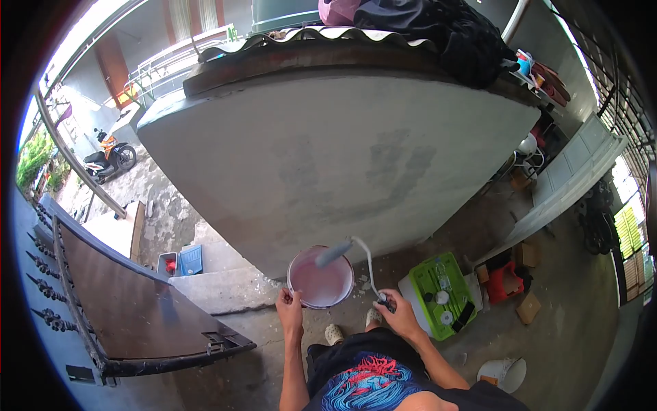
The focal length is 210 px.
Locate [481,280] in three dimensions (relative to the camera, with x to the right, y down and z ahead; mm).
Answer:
(1209, 615, 1426)

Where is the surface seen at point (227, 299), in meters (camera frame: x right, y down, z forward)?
(-0.786, 0.642, 1.240)

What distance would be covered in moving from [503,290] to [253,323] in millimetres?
1978

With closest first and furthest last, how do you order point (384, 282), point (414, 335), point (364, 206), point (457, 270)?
point (414, 335)
point (364, 206)
point (457, 270)
point (384, 282)

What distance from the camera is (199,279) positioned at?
1.281 metres

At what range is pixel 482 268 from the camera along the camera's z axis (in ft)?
4.755

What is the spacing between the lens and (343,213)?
30.67 inches

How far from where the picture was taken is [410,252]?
1630 millimetres

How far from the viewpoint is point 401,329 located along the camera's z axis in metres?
0.422

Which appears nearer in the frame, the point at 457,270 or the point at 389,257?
the point at 457,270

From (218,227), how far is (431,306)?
1.220 meters

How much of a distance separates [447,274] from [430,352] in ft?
3.122

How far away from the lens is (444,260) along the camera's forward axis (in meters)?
1.249

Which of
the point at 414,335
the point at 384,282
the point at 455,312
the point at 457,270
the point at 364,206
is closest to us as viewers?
the point at 414,335

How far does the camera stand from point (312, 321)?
131.3cm

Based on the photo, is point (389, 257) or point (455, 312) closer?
point (455, 312)

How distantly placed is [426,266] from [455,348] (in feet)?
2.791

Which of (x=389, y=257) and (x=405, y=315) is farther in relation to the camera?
(x=389, y=257)

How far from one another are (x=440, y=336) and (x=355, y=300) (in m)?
0.660

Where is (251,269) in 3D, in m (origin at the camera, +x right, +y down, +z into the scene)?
(-0.639, 0.445, 1.404)

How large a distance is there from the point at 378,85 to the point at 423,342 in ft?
1.821

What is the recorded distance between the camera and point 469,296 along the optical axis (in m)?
1.140

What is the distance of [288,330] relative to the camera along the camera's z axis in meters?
0.408
